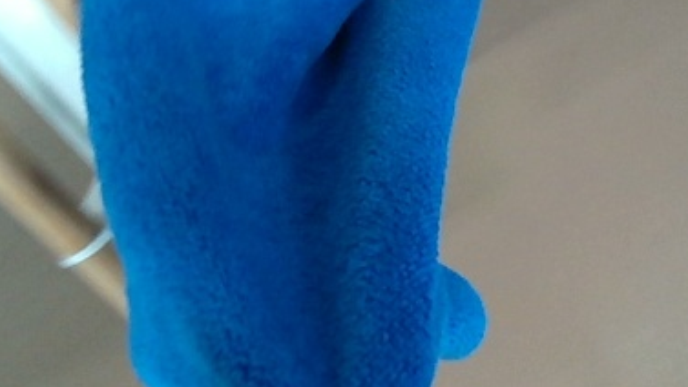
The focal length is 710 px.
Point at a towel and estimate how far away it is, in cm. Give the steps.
Pixel: (280, 161)
Endpoints: (98, 166), (448, 164)
Size in the image = √((448 − 98)² + (166 − 164)²) = 350 px
Physical size ≈ 6.7 cm
Depth = focal length × physical size / size in the image = 710 × 6.7 / 350 = 13.6 cm
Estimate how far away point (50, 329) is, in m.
0.378
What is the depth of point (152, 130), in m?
0.131
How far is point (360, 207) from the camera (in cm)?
13.5
